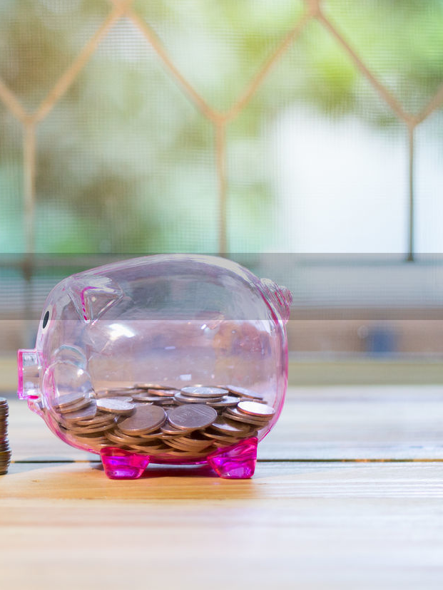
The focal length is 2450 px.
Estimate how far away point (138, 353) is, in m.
0.984
